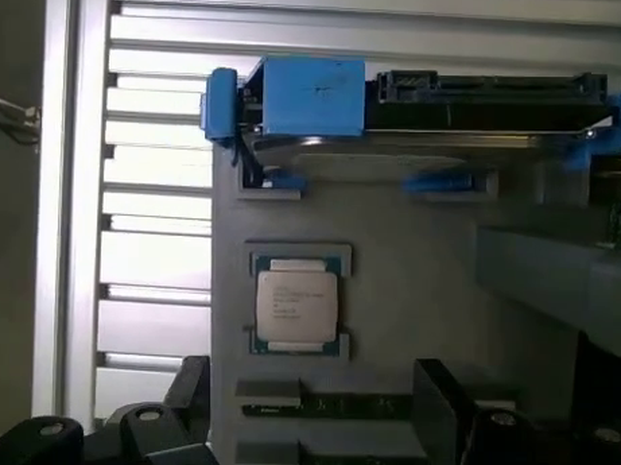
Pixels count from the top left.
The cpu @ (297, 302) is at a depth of 11.1 inches.
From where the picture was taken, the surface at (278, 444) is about 11.7 inches away.
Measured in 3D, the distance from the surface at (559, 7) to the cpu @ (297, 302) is 8.5 inches.
